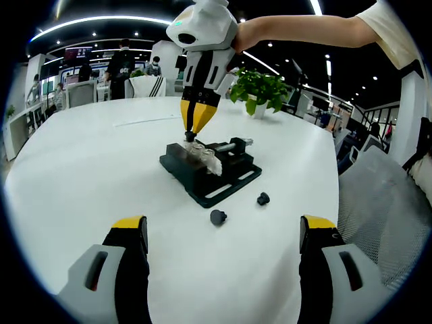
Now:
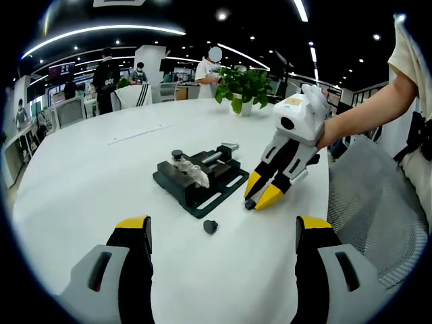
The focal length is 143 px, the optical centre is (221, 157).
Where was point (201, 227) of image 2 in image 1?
[208, 217]
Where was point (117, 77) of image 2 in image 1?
[132, 68]
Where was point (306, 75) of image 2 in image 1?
[320, 89]
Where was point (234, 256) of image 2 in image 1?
[242, 253]
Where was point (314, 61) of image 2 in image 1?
[329, 74]
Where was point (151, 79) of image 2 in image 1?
[166, 75]
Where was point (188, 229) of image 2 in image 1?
[193, 217]
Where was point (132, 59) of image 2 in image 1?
[149, 53]
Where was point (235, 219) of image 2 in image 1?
[244, 213]
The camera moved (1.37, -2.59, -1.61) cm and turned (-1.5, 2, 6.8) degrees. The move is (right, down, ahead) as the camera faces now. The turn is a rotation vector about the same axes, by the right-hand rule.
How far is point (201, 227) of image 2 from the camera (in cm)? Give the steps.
Match in image 1: (208, 217)
Lens distortion: too large to triangulate
Depth by eye: about 17.9 cm
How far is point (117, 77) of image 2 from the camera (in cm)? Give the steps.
Match in image 1: (132, 68)
Lens distortion: too large to triangulate
Depth by eye: about 152.5 cm
